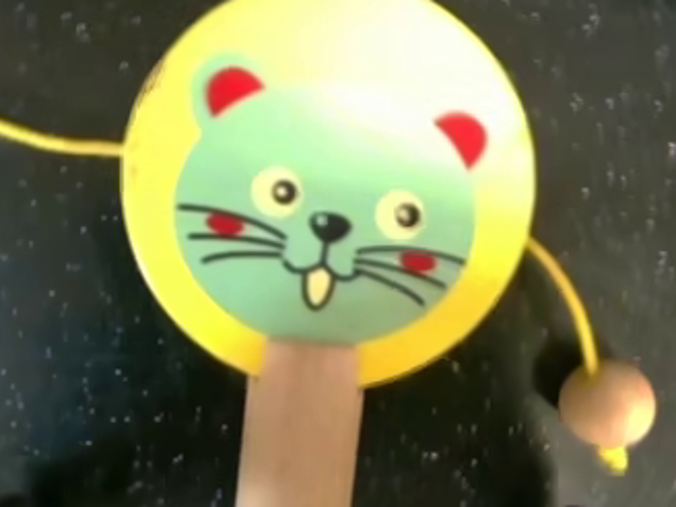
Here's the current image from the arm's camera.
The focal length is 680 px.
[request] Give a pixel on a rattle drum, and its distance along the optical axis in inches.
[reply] 326,174, 3.4 inches
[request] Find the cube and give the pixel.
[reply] not in frame
